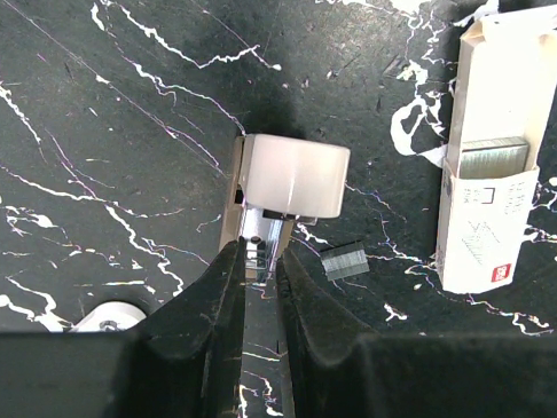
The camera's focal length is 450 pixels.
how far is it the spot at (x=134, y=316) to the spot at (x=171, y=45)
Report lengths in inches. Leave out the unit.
5.0
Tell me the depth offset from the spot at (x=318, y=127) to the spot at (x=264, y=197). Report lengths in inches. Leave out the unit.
-1.7
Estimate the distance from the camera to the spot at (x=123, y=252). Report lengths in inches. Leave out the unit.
7.5
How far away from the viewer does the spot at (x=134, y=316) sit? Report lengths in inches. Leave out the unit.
8.2
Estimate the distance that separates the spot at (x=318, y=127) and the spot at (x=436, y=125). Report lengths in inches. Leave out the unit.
1.7
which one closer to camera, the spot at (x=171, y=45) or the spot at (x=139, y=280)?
spot at (x=171, y=45)
